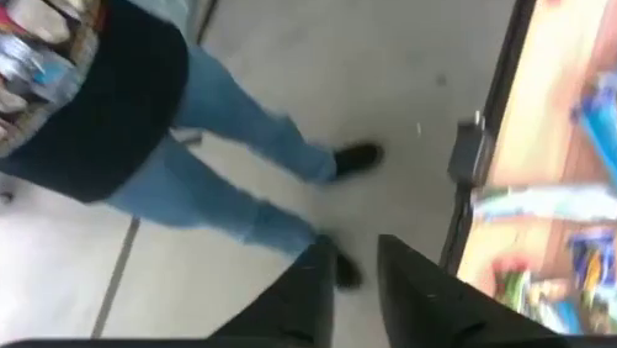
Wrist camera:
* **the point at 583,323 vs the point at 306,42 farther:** The point at 306,42.
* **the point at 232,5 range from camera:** 2.0 metres.
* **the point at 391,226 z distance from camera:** 1.2 metres.
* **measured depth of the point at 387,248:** 0.1 metres.
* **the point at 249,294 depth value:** 1.3 metres.
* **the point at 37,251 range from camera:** 2.1 metres.
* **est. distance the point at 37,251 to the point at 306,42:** 1.7 metres.
